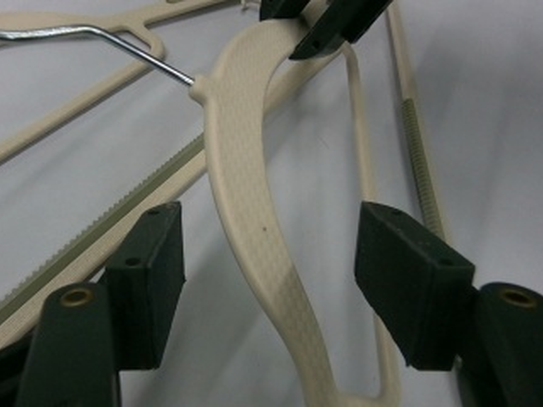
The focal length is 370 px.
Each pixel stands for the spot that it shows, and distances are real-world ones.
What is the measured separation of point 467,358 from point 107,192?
122 mm

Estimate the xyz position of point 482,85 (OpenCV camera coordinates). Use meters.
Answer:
(0.138, -0.077, 0.252)

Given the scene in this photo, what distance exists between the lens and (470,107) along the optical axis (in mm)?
236

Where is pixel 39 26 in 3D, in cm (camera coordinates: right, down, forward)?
(-10.9, -8.3, 16.3)

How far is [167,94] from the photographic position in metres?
0.168

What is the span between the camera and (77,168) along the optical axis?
13.6cm

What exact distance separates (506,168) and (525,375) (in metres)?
0.196

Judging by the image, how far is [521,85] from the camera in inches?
10.48

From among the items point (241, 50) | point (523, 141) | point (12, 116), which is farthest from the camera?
point (523, 141)

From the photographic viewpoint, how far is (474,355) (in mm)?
68

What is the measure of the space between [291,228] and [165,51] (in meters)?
0.110

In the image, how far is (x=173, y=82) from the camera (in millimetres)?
173

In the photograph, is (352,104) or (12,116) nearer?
(12,116)

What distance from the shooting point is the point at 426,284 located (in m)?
0.072

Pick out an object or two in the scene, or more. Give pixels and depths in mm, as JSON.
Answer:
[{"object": "crossbar", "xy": [85, 229], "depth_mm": 125}]

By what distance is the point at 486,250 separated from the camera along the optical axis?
18.0cm

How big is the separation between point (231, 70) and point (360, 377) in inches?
4.38

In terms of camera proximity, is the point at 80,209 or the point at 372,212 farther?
the point at 80,209
